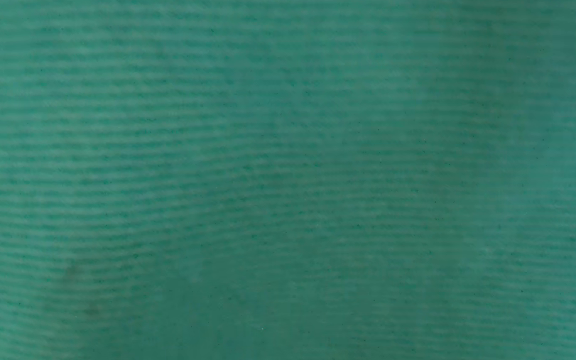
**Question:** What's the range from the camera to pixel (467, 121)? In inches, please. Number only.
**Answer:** 2.9

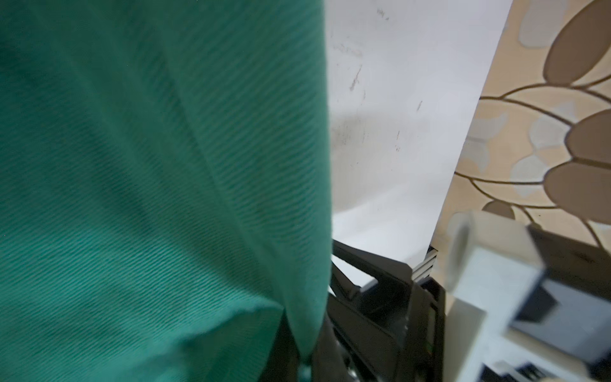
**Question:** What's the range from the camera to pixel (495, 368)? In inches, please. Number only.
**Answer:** 4.1

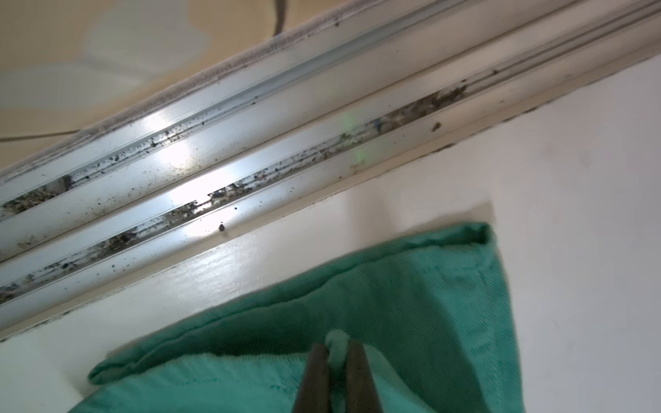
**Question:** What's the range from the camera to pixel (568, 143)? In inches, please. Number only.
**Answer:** 4.7

